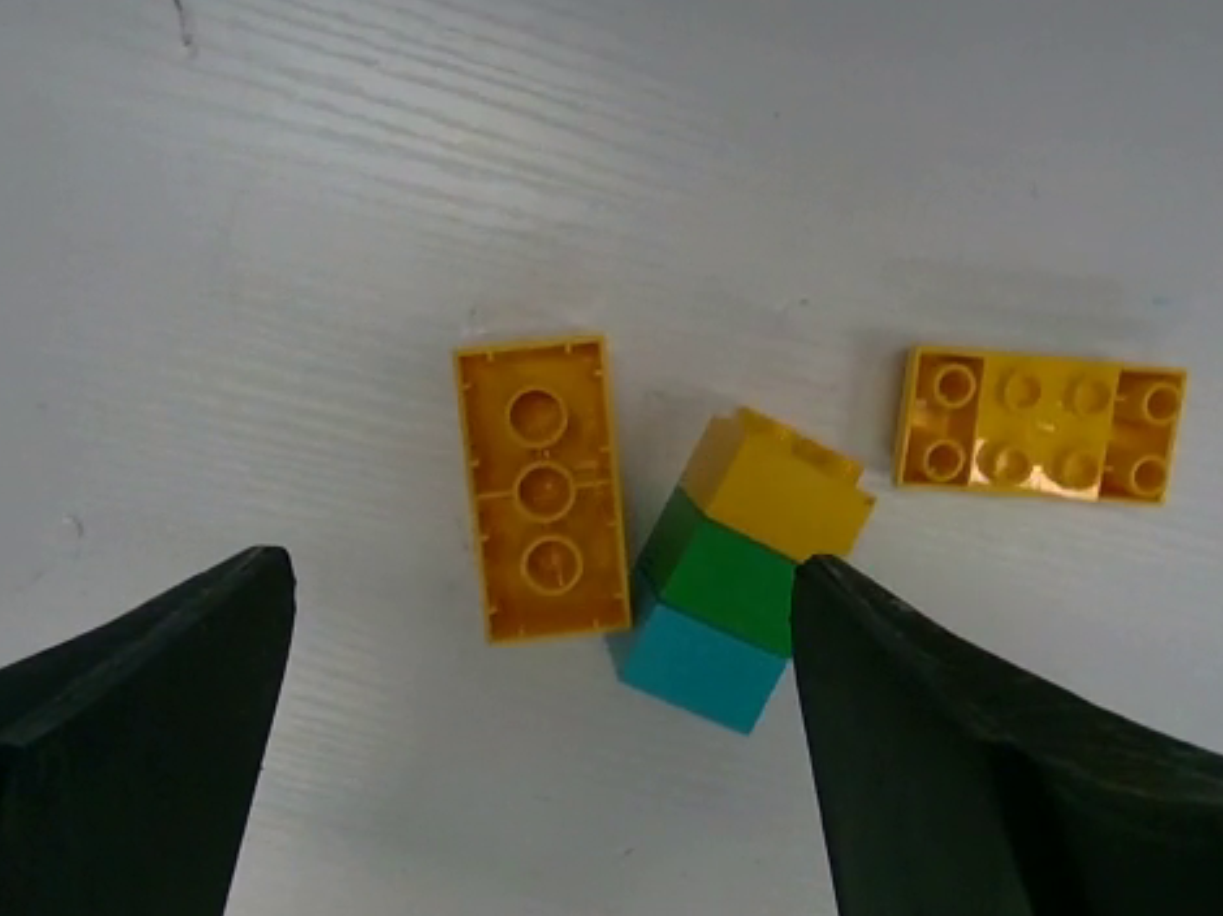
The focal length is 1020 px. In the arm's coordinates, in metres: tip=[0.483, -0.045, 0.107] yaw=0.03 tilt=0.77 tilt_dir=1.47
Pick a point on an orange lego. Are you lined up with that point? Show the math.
Orange lego: pixel (539, 438)
Spot straight below the gripper: (509, 498)
Error right in the image: about 0.006 m
Error up in the image: about 0.013 m
Image right, in the arm's axes = (cos(yaw), sin(yaw)) = (cos(0.03), sin(0.03)) = (1.000, 0.030)
Image up, in the arm's axes = (-sin(yaw), cos(yaw)) = (-0.030, 1.000)
Move = error right * image right + error up * image up = 0.006 * (1.000, 0.030) + 0.013 * (-0.030, 1.000) = (0.006, 0.013) m
Target = tip + move = (0.483, -0.045) + (0.006, 0.013) = (0.489, -0.032) m
Distance to move = sqrt(0.006^2 + 0.013^2) = 0.014 m
Lined up (within 0.02 m)? 0.014 < 0.02, so yes
